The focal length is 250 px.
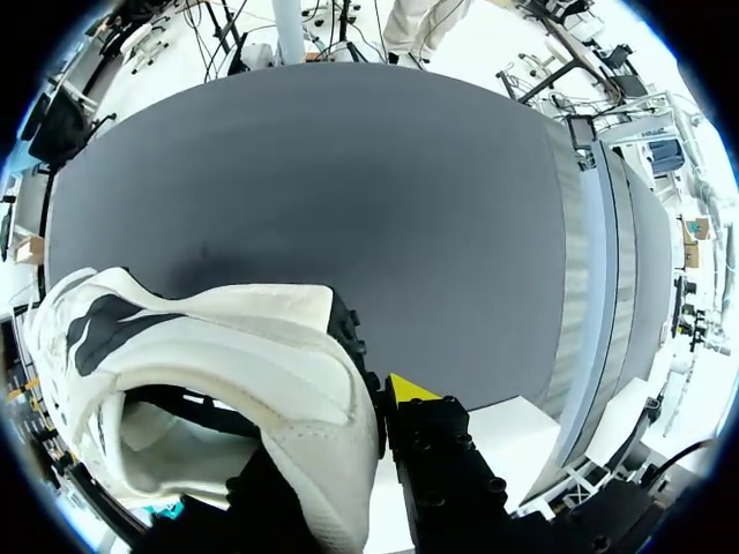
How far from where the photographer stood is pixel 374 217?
0.352 metres

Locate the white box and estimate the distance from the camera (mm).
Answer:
(515, 428), 314 mm

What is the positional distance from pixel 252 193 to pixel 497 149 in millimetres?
445

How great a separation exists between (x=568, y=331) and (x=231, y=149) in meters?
0.794

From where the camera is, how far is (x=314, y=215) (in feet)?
1.114

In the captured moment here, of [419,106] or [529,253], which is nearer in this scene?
[419,106]

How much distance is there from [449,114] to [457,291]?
325 millimetres

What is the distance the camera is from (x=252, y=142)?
0.313 m

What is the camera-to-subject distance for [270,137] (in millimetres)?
317

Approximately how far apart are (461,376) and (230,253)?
43.8 cm

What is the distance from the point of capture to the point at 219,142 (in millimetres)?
304

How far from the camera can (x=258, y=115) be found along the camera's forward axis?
12.15 inches

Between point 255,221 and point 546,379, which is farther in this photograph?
point 546,379

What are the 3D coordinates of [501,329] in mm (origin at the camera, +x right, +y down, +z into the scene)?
(249, 87, 398)

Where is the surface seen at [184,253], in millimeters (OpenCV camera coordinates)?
(-299, -48, 315)

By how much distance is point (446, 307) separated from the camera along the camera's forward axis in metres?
0.379

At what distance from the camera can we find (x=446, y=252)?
1.220ft
